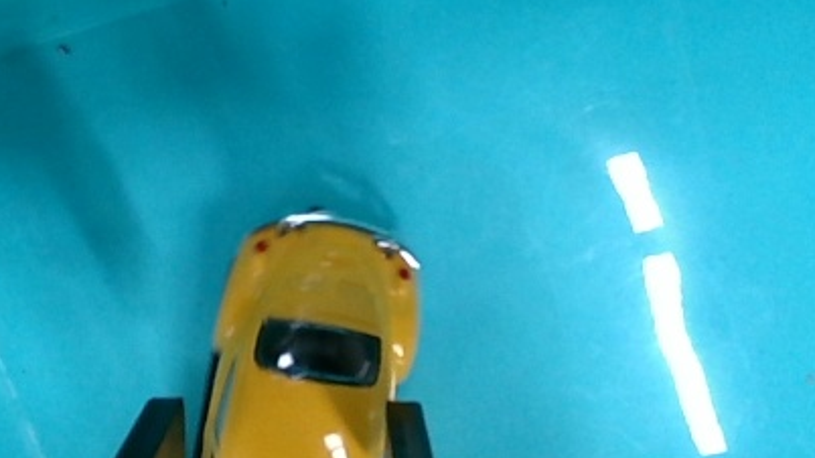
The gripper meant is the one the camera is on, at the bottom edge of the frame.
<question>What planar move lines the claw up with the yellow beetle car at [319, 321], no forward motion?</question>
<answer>0.007 metres right, then 0.028 metres up</answer>
